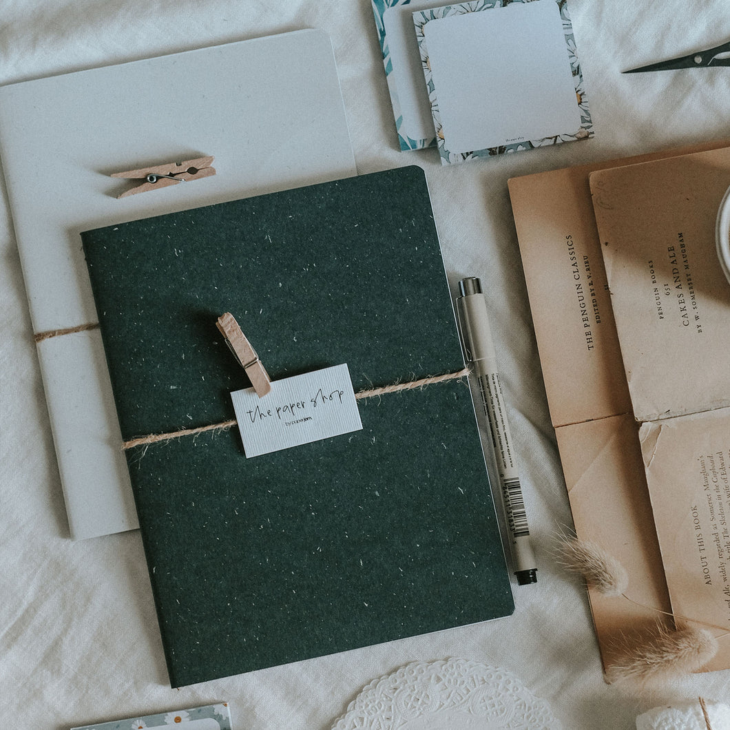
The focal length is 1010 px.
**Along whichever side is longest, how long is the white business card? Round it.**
5 cm

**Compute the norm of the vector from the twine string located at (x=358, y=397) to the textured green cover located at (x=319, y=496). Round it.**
5 cm

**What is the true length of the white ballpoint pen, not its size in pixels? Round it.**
14 cm

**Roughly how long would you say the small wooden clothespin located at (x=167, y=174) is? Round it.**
4 cm

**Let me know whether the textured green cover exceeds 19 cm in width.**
no

